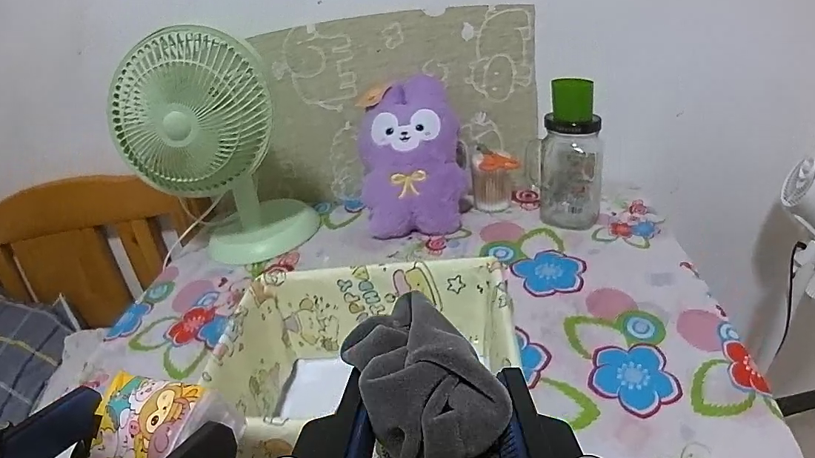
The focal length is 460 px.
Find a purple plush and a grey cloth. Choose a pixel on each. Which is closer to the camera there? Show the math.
Purple plush: pixel (411, 188), depth ≈ 56.3 cm
Grey cloth: pixel (436, 408), depth ≈ 9.8 cm
Depths: 9.8 < 56.3
Closer: grey cloth
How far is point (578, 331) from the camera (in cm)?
40.4
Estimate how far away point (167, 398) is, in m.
0.127
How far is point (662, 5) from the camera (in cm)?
52.8
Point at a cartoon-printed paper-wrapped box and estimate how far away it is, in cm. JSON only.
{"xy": [296, 315], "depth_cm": 36.5}
